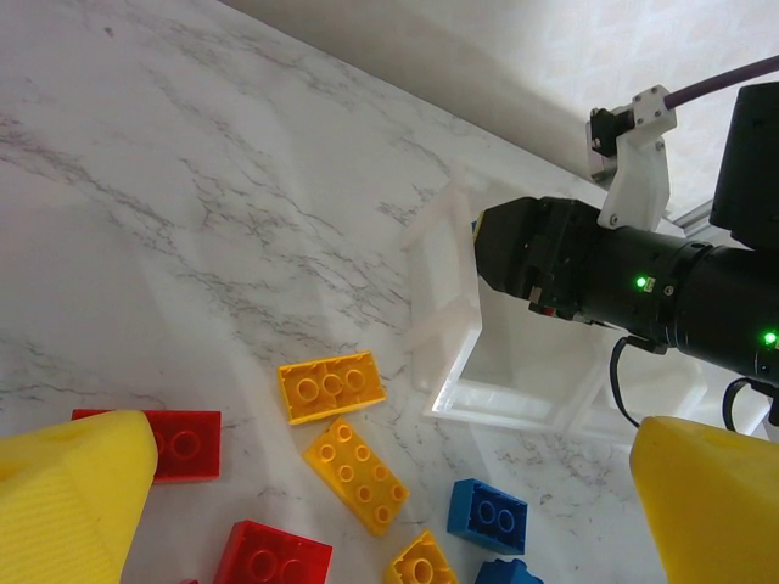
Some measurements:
Would a robot be mistaken if it reported that the long red lego at pixel [188, 434] appears left of the yellow lego at pixel [363, 483] in the camera image? no
Which way would you flick the blue lego at pixel [488, 517], right or left from the camera's view, to shrink its gap to the yellow lego at pixel [363, 483]? left
If the picture were rotated 90 degrees clockwise, would the long red lego at pixel [188, 434] appear below or above the blue lego at pixel [488, 517]? above
